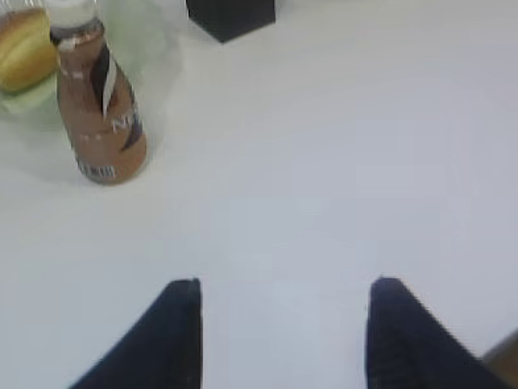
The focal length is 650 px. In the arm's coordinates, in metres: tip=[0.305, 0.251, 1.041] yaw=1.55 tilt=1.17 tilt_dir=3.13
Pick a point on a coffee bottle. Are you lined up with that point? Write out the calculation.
Coffee bottle: at (96, 103)
Where the gripper would land if lowered straight down: below the image
Error right in the image ~ -0.136 m
Error up in the image ~ 0.304 m
Image right, in the arm's axes = (cos(yaw), sin(yaw)) = (cos(1.55), sin(1.55)) = (0.021, 1.000)
Image up, in the arm's axes = (-sin(yaw), cos(yaw)) = (-1.000, 0.021)
Move = error right * image right + error up * image up = -0.136 * (0.021, 1.000) + 0.304 * (-1.000, 0.021) = (-0.307, -0.130) m
New position = tip + move = (0.305, 0.251) + (-0.307, -0.130) = (-0.002, 0.121) m
Distance to move = sqrt((-0.307)**2 + (-0.130)**2) = 0.333 m
Lined up (within 0.02 m)? 0.333 >= 0.02, so no
